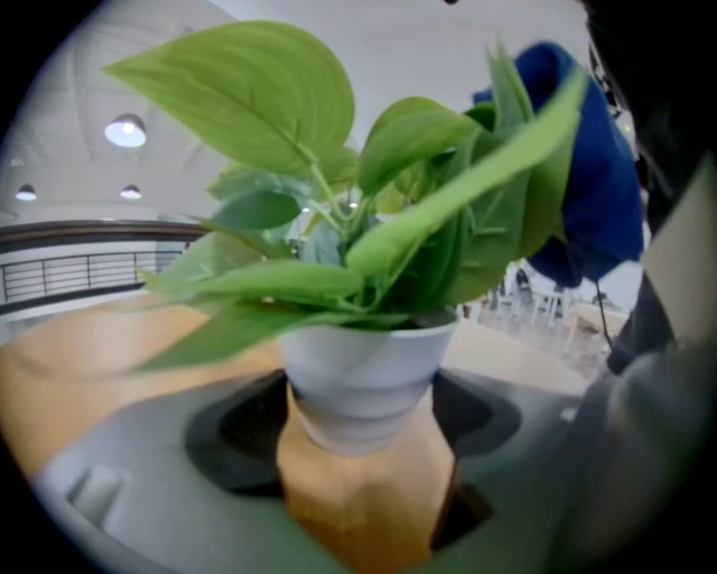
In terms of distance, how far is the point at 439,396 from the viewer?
85mm
